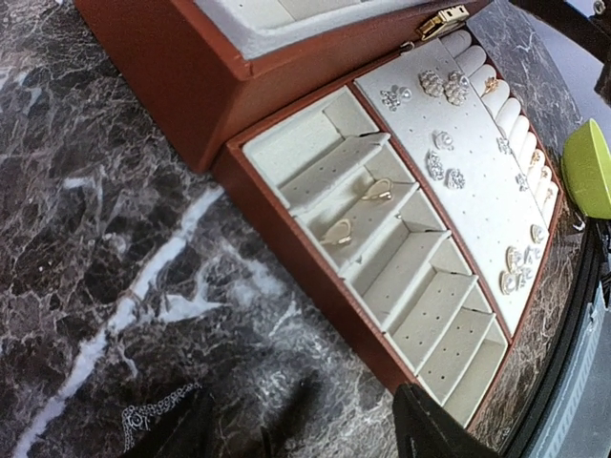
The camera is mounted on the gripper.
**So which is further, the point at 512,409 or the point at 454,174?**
Comparing the point at 512,409 with the point at 454,174, the object at greater depth is the point at 512,409.

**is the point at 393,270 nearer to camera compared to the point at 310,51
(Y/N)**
N

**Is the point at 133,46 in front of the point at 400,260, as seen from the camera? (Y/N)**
Y

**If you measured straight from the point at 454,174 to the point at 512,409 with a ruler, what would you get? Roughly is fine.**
Between the point at 454,174 and the point at 512,409, the distance is 17 centimeters.

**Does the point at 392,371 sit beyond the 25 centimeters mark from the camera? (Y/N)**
N

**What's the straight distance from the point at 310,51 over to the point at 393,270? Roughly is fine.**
The distance from the point at 310,51 to the point at 393,270 is 9 centimeters.

